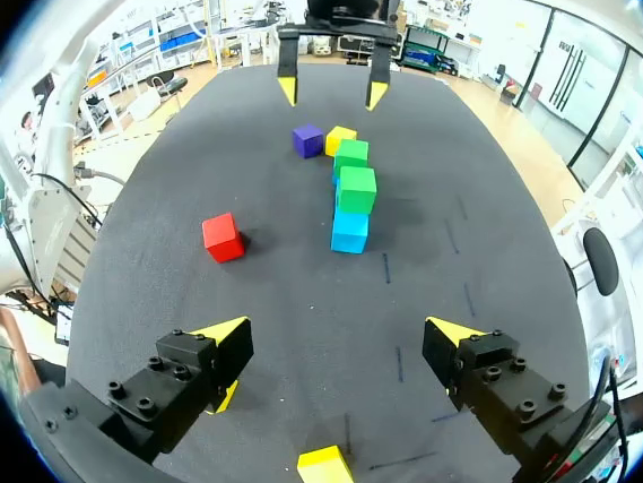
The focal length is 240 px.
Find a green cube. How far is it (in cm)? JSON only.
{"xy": [355, 191], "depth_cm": 19.1}
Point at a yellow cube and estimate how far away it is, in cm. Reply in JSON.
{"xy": [340, 132], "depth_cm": 28.6}
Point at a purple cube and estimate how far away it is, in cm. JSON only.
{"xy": [307, 137], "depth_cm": 27.4}
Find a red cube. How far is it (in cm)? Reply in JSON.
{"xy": [222, 239], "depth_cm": 18.5}
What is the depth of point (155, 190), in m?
0.244
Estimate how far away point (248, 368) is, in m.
0.158
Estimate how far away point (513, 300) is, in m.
0.213
